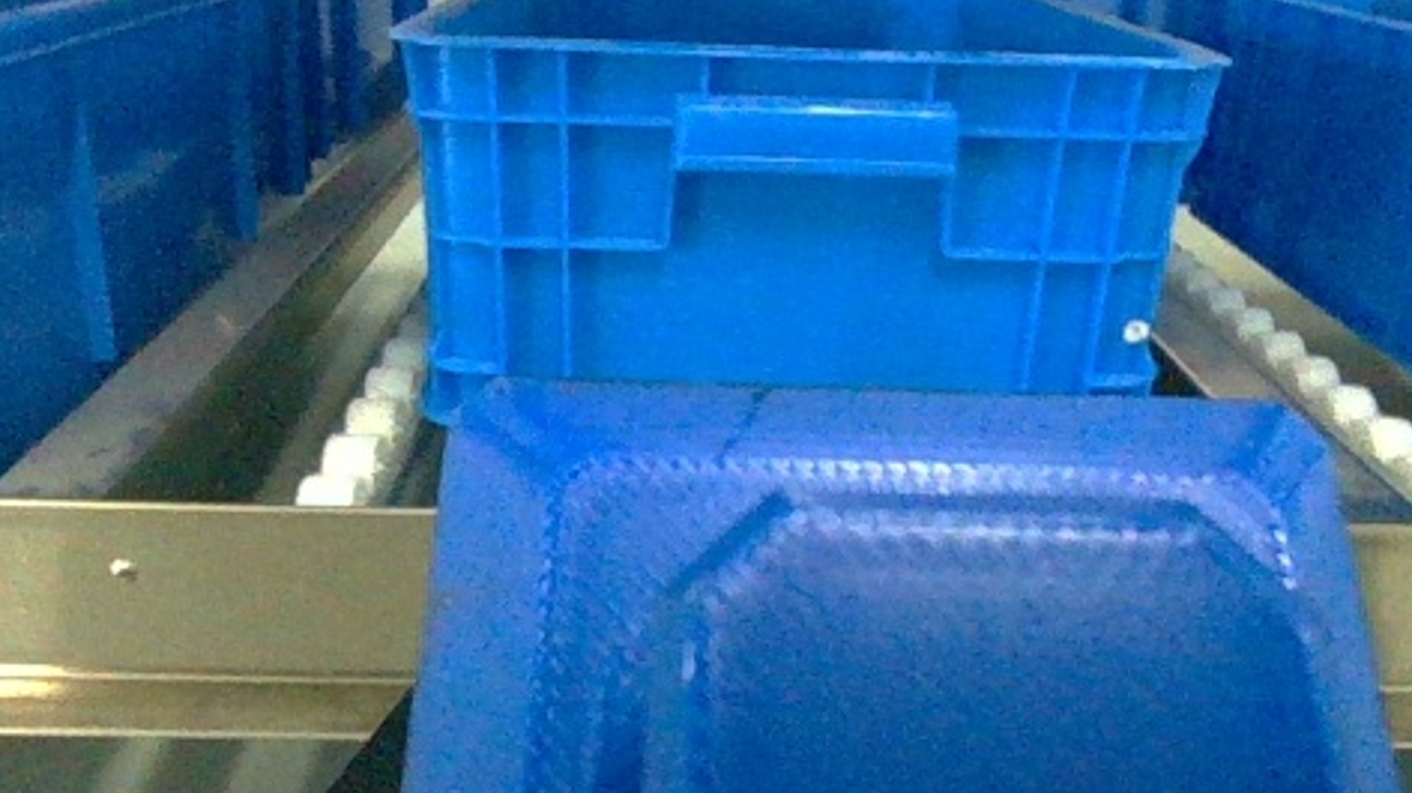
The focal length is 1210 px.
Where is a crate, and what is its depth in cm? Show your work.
Position in the image: (683, 154)
Endpoints: (426, 190), (1185, 160)
Size in pixels = sqrt((1185 - 426)^2 + (190 - 160)^2) = 760 px
Actual size: about 29.3 cm
Depth = focal length * actual size / size in pixels = 1210 * 29.3 / 760 = 46.6 cm
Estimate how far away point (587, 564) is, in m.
0.072
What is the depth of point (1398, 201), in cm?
60.9
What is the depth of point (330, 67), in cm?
90.6
